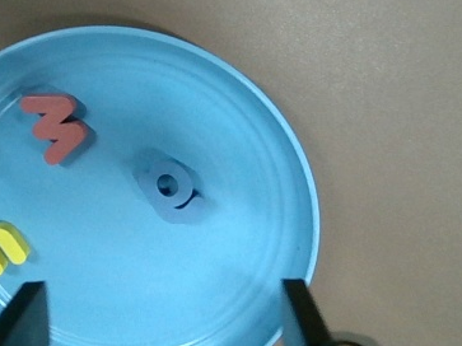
Is the red letter seen at 54,129 right of the claw?

no

In the picture, would the red letter seen at 54,129 be moved right or left to get to the blue-grey letter seen at 166,187?

right

Going from the red letter seen at 54,129 to the yellow letter seen at 0,248, what are the camera-frame left/right, up/down and forward/back distances?

33 millimeters left, 62 millimeters down, 19 millimeters forward

right or left: where does the red letter seen at 54,129 have to go to get to the sky blue plate seen at 233,126?

right

So the gripper's too close to the blue-grey letter seen at 166,187 — which way should it move in the image, up or down?

down

With the blue-grey letter seen at 166,187 as the reference, is the sky blue plate seen at 233,126 down or up on screen?

up

